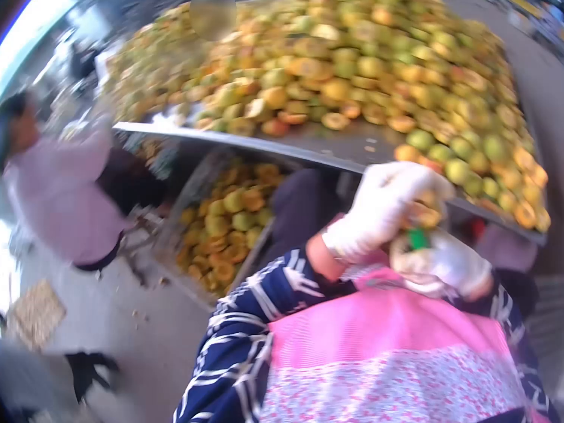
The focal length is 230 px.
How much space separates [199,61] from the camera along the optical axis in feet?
2.464

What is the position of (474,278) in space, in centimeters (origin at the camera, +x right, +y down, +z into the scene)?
(24.4, 8.4, 21.0)

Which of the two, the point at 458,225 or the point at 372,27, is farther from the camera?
the point at 458,225

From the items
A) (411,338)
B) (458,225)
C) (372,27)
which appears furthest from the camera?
(458,225)

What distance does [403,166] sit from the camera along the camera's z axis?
0.714 feet

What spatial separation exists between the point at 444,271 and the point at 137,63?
1399mm

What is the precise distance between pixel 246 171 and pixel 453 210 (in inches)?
27.00

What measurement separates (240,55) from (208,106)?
0.667 feet

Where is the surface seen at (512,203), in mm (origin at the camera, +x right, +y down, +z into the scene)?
(593, -32, 375)

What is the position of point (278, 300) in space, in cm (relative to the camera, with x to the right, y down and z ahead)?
(-0.7, 11.4, 28.4)

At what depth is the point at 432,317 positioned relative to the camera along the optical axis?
19.5 centimetres

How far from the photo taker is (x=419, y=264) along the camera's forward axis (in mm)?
220

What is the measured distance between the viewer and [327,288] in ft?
0.922

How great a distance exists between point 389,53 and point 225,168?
2.506 ft

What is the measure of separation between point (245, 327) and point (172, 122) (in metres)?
0.766

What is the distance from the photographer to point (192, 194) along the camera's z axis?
2.661 ft

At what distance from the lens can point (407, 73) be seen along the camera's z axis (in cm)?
43.6

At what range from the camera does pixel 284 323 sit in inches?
10.08

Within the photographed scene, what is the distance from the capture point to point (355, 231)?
26.3cm

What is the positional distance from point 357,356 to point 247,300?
17.6 centimetres

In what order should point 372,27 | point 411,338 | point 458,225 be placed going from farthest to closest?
point 458,225 > point 372,27 > point 411,338
